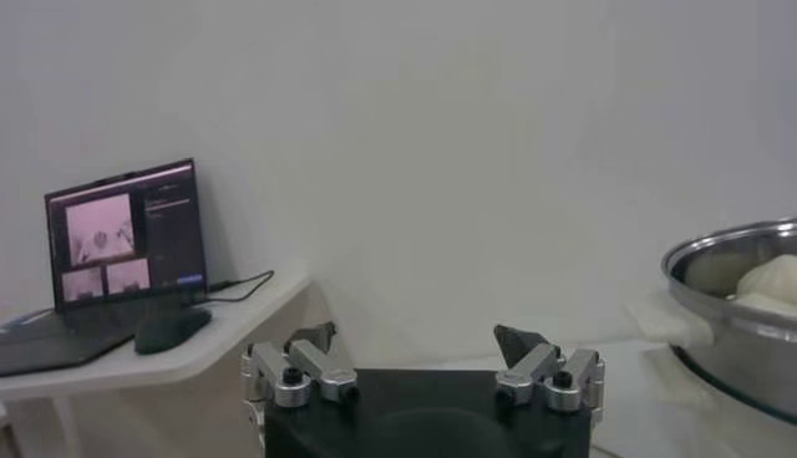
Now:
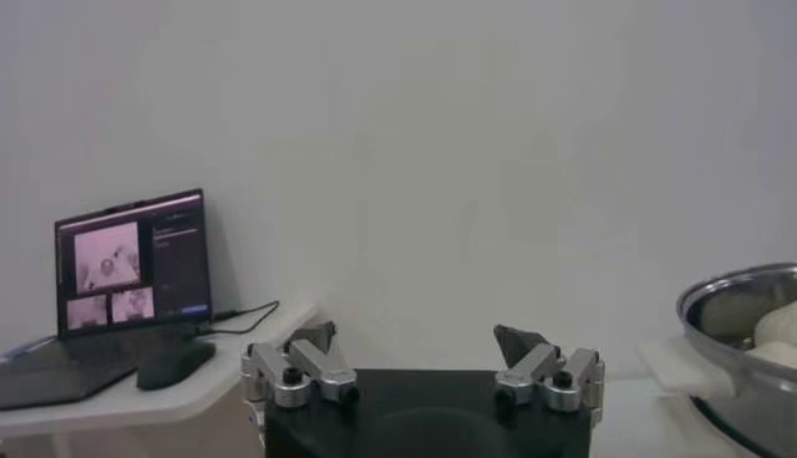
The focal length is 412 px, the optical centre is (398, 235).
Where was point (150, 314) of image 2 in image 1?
[145, 285]
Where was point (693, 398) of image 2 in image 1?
[674, 348]
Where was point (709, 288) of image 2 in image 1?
[694, 246]
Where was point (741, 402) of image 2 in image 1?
[719, 349]
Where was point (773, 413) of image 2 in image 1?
[748, 357]
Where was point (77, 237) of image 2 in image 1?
[69, 209]
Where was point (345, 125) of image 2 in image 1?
[336, 92]
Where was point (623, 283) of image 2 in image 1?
[613, 247]
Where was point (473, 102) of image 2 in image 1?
[466, 67]
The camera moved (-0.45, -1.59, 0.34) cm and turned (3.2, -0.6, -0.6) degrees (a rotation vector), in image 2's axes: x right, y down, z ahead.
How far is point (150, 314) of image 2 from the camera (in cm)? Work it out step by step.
Same point in image 1: (145, 285)
Lens distortion: small
Without the rotation = (145, 285) rotated by (-3.2, 0.6, 0.6) degrees = (148, 305)
Shift in y = 305 - 314 = -9 px, too small to triangulate
Estimated depth ~ 78.7 cm
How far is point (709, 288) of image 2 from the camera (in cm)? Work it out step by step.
Same point in image 1: (694, 246)
Lens distortion: small
Without the rotation = (694, 246) rotated by (-3.2, 0.6, 0.6) degrees = (701, 272)
Shift in y = 272 - 288 = -16 px
Pixels from centre = 272 - 235 = 37 px
Depth = (focal length * move down - pixels from centre * move ahead) / shift = (412 * (-1.59) - 37 * 0.34) / (-16) = (-655.08 - 12.58) / (-16) = -667.66 / (-16) = 41.7 cm
